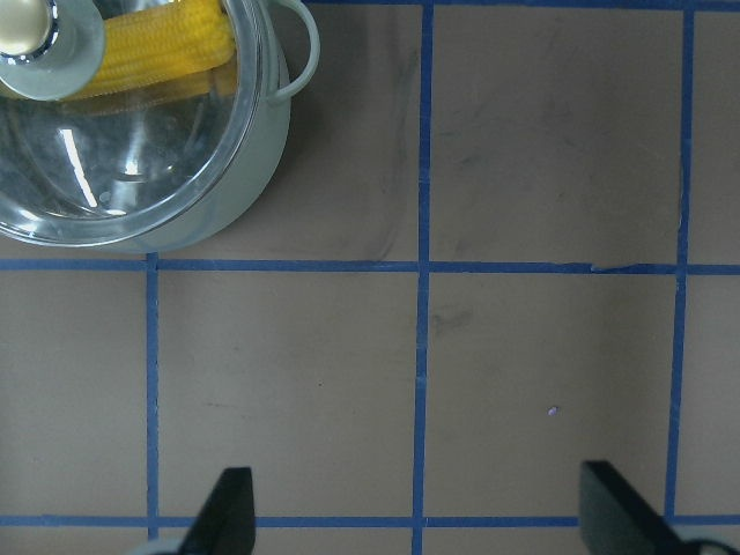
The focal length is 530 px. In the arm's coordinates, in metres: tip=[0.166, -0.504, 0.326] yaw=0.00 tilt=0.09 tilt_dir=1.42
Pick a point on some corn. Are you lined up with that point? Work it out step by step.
Corn: at (178, 39)
Going straight down, the gripper lands at: (382, 341)
Gap right in the picture ≈ -0.142 m
Gap up in the picture ≈ 0.227 m
Picture right, in the arm's axes = (cos(yaw), sin(yaw)) = (cos(0.00), sin(0.00)) = (1.000, 0.000)
Picture up, in the arm's axes = (-sin(yaw), cos(yaw)) = (0.000, 1.000)
Move = gap right × picture right + gap up × picture up = -0.142 × (1.000, 0.000) + 0.227 × (0.000, 1.000) = (-0.142, 0.227) m
Goal = tip + move = (0.166, -0.504) + (-0.142, 0.227) = (0.024, -0.277) m
Distance to move = √((-0.142)² + 0.227²) = 0.268 m
Lined up (within 0.02 m)? 0.268 ≥ 0.02, so no
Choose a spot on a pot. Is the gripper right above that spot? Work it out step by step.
Pot: at (147, 168)
Going straight down, the gripper lands at: (382, 341)
Gap right in the picture ≈ -0.187 m
Gap up in the picture ≈ 0.149 m
Picture right, in the arm's axes = (cos(yaw), sin(yaw)) = (cos(0.00), sin(0.00)) = (1.000, 0.000)
Picture up, in the arm's axes = (-sin(yaw), cos(yaw)) = (0.000, 1.000)
Move = gap right × picture right + gap up × picture up = -0.187 × (1.000, 0.000) + 0.149 × (0.000, 1.000) = (-0.187, 0.149) m
Goal = tip + move = (0.166, -0.504) + (-0.187, 0.149) = (-0.021, -0.355) m
Distance to move = √((-0.187)² + 0.149²) = 0.239 m
Lined up (within 0.02 m)? 0.239 ≥ 0.02, so no
